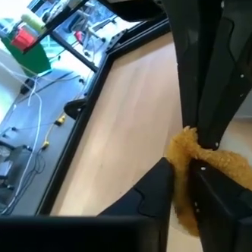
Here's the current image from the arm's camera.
Input: Tell me how far into the scene the spot at 123,199 sits, measured from the camera.
Output: 7 centimeters
Input: Looking at this photo, what's the depth of the spot at 34,185?
Output: 294 centimeters
Input: whats closer to the camera the spot at 68,88 or the spot at 158,158
Output: the spot at 158,158
Input: Distance between the spot at 68,88 and the spot at 215,173 please
Output: 416 centimeters
Input: How far back from the lens is the spot at 75,45?
Output: 403 centimeters
Input: Which is farther from the spot the photo was taken from, the spot at 215,173 or the spot at 4,103?
Output: the spot at 4,103
Input: how far is it the spot at 123,199 to the spot at 158,158
Output: 28 centimeters
